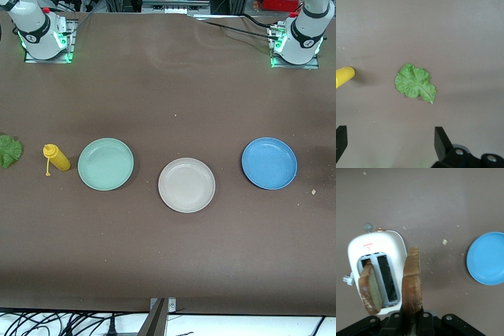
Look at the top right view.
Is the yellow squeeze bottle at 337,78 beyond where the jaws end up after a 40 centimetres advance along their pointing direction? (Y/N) N
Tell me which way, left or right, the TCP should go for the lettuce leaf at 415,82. Right, I think.
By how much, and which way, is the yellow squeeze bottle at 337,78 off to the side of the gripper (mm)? Estimate: 165 millimetres left.
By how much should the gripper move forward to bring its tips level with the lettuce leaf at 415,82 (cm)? Estimated 36.2 centimetres.
